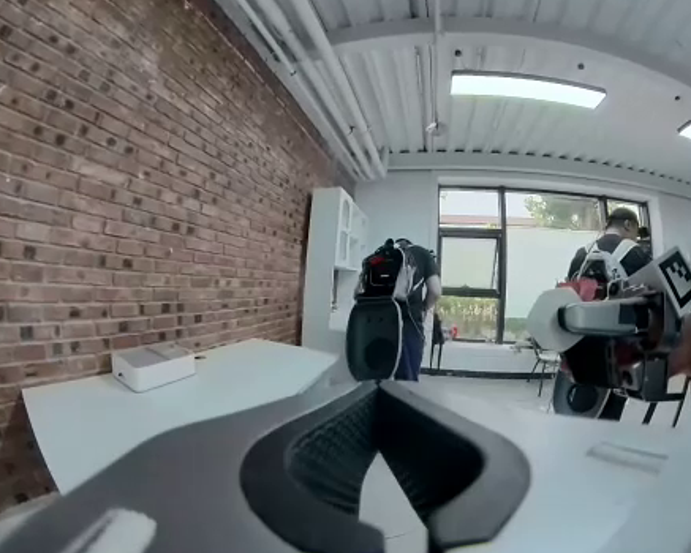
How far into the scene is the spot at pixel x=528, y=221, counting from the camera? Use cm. About 275.2 centimetres.
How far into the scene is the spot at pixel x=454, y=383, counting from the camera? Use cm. About 246.7 centimetres.
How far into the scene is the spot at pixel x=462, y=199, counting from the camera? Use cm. About 304.2 centimetres.
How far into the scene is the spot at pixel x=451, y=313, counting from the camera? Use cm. About 305.0 centimetres.
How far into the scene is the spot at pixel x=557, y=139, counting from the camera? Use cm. About 196.7 centimetres.
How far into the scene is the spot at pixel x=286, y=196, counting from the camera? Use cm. About 176.1 centimetres.
